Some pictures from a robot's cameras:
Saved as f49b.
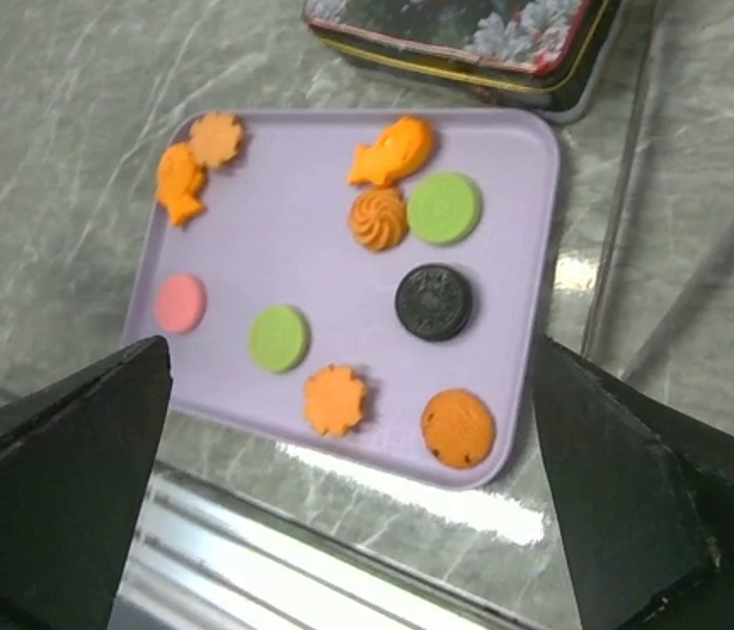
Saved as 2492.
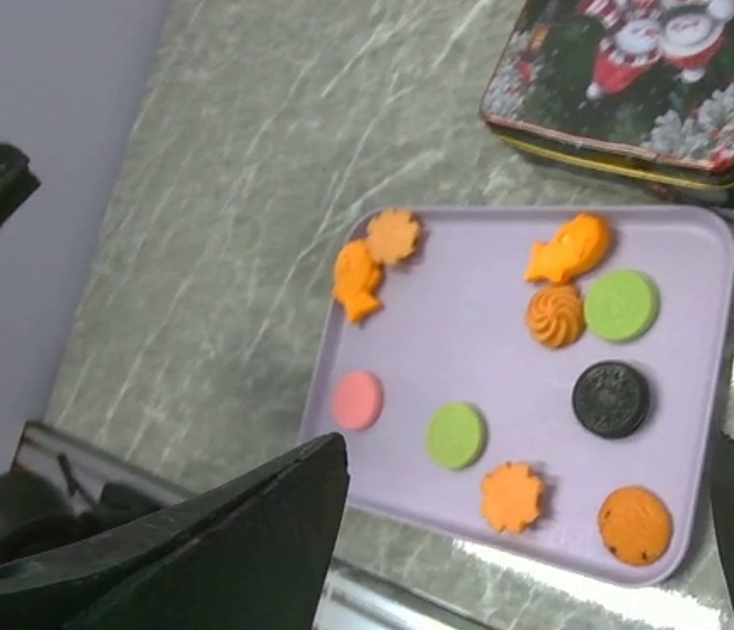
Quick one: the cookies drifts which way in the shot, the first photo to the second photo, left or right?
right
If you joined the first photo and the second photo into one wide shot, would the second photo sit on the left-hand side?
yes
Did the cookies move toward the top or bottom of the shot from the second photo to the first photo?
top
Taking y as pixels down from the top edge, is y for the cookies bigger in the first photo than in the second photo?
no
